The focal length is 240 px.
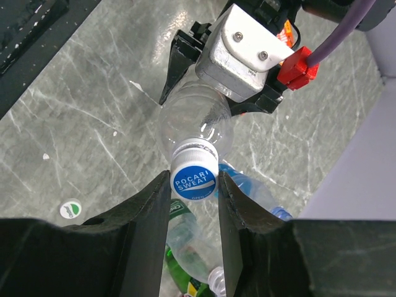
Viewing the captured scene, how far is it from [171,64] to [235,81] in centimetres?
10.4

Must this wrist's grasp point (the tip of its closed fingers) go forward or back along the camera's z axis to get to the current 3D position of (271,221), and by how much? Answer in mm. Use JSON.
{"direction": "back", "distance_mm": 75}

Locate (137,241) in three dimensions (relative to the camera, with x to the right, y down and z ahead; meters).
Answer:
(-0.021, 0.030, 0.076)

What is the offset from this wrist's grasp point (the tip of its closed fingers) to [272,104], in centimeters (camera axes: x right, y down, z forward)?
(6.9, -5.7, 7.1)

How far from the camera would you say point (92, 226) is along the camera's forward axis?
0.219 ft

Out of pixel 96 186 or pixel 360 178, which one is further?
pixel 360 178

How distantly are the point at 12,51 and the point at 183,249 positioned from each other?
358mm

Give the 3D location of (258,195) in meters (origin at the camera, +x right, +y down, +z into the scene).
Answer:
(0.084, 0.072, 0.363)

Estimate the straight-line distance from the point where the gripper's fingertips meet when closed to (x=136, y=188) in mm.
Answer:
327

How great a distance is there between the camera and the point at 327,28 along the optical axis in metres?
0.576

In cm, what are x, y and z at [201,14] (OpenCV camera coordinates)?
(-0.3, -23.2, 42.3)

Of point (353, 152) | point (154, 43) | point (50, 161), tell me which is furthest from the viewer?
point (353, 152)

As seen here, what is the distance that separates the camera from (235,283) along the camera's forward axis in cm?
7.5

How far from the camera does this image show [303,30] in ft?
1.774

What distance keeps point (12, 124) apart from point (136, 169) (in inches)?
7.56

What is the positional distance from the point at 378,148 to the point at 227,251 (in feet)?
2.504

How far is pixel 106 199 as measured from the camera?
42.7 centimetres

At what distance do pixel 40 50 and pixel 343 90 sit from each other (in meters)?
0.694

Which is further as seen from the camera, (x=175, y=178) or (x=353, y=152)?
(x=353, y=152)

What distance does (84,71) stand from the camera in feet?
1.185

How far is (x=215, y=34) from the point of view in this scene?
0.150 m

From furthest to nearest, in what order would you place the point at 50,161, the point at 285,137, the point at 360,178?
1. the point at 360,178
2. the point at 285,137
3. the point at 50,161

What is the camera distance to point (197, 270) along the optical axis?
331mm

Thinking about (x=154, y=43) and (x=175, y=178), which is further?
(x=154, y=43)

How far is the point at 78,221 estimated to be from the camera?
41.4 centimetres

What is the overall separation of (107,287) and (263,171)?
22.15 inches

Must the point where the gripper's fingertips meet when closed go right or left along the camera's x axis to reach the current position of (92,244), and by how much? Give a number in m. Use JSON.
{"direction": "left", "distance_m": 0.016}
